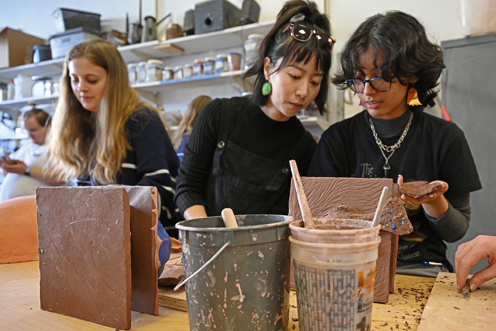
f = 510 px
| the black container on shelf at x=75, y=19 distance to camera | 3.23 m |
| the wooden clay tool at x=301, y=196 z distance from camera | 0.88 m |
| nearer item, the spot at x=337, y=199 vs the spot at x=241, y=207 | the spot at x=337, y=199 |
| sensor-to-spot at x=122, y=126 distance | 1.62 m |
